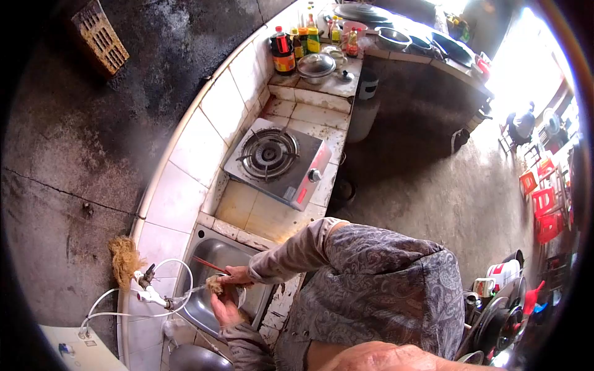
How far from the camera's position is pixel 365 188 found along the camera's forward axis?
1374mm

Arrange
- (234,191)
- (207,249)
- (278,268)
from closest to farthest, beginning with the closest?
(278,268) → (207,249) → (234,191)

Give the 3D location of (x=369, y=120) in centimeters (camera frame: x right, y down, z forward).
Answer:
(57.1, -46.7, 131.2)

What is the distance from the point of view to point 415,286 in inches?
5.11

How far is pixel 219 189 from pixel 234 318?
0.550 metres

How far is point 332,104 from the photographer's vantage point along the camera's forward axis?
901mm

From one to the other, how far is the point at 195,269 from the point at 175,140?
1.913 feet

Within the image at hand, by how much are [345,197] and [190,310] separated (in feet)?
3.905

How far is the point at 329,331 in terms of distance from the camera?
0.182m

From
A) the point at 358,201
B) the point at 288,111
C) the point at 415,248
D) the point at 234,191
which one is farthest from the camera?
the point at 358,201

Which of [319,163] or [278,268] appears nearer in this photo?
[278,268]

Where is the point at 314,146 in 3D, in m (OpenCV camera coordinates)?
(0.083, -0.144, 0.762)

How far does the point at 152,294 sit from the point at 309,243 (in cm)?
39.1

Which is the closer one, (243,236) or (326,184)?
(243,236)

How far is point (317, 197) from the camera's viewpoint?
30.85 inches

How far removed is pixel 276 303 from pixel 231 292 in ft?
0.534

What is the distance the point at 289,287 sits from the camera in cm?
55.6

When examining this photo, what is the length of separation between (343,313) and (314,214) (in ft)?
1.900

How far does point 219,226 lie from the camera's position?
660mm

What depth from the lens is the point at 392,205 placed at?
137.2cm

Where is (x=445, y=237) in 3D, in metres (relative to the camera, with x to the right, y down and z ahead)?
(1.298, 0.477, 1.205)

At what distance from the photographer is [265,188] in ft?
2.332

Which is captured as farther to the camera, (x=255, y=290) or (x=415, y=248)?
(x=255, y=290)
